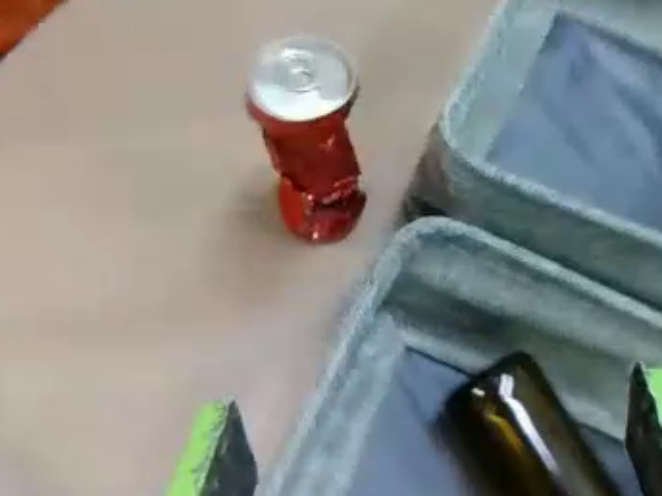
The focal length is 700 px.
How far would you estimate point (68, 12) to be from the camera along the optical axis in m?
0.50

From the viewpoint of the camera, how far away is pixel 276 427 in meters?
0.36

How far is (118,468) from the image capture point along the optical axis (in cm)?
33.9

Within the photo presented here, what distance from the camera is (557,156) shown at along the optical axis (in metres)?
0.45

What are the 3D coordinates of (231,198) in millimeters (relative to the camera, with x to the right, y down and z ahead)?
(-61, -30, 424)

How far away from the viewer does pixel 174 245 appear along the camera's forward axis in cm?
40.5

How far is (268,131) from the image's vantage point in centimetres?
33.0

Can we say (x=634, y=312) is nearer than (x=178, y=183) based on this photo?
Yes

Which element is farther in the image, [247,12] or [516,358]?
[247,12]

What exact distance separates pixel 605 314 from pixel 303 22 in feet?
1.03

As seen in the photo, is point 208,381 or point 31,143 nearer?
point 208,381

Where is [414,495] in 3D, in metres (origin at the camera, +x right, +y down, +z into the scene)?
(0.040, 0.126, 0.338)

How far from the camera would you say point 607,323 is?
32.9 cm

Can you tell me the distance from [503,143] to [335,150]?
15.5 centimetres

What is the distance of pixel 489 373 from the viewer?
32.3 centimetres

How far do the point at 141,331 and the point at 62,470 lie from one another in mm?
89

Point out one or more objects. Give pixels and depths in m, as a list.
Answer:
- red can (306, 129): 0.321 m

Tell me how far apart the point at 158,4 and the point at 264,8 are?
83 millimetres
